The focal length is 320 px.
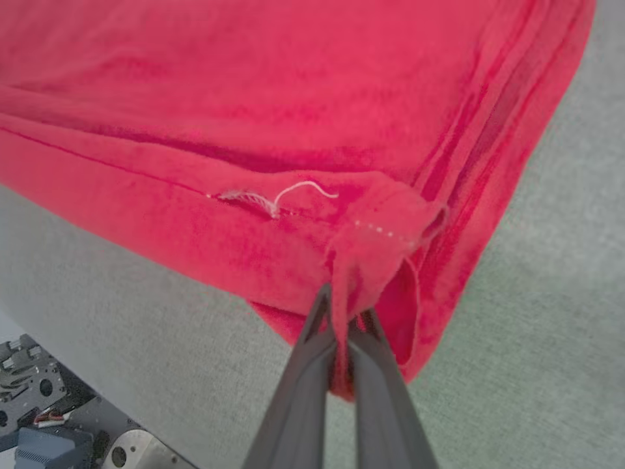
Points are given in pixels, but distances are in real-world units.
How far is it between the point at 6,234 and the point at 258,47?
21.9 centimetres

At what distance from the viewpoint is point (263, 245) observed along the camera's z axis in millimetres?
148

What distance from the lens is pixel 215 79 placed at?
0.554 feet

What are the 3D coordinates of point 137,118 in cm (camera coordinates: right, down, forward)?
(-9.5, -6.3, 17.8)

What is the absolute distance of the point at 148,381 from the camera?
0.192m

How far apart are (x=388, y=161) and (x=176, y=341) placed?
0.487ft

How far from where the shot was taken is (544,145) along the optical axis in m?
0.129

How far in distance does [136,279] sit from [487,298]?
0.607 feet

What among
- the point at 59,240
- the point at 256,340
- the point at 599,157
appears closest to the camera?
the point at 599,157

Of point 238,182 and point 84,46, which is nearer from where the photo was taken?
point 238,182

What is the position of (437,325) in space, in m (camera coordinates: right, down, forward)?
(0.054, 0.039, 0.135)

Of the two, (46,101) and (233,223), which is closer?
(233,223)

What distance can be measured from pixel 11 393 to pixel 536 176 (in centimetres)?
67.8

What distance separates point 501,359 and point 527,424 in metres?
0.029

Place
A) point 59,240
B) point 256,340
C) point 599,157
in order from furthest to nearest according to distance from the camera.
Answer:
point 59,240, point 256,340, point 599,157

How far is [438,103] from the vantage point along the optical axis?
0.446 feet

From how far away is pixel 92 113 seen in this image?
0.614 ft

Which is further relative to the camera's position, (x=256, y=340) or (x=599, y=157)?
(x=256, y=340)

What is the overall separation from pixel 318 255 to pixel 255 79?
0.096 m

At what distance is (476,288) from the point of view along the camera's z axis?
13.4cm

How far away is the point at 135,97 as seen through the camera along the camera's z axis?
183mm

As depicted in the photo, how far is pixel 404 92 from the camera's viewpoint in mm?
141

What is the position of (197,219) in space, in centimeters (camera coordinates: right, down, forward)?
(-5.6, -0.7, 16.2)
